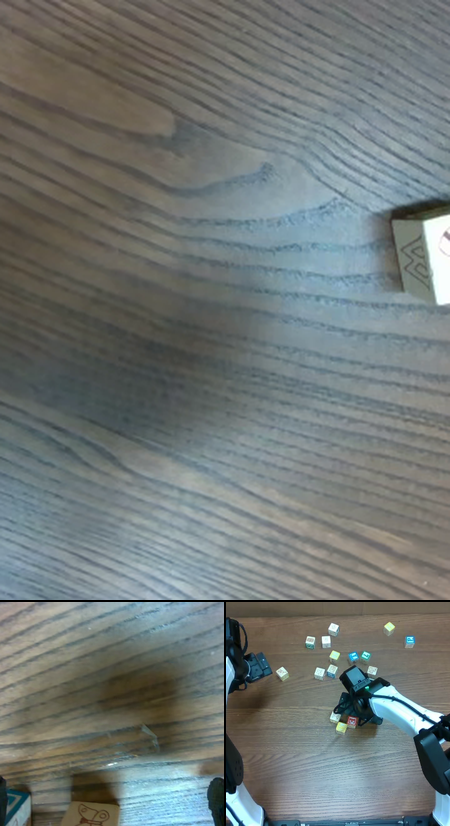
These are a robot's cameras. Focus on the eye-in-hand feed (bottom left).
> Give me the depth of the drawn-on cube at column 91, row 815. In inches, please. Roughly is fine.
4 in
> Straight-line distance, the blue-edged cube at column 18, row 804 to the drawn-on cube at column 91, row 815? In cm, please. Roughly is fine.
4 cm
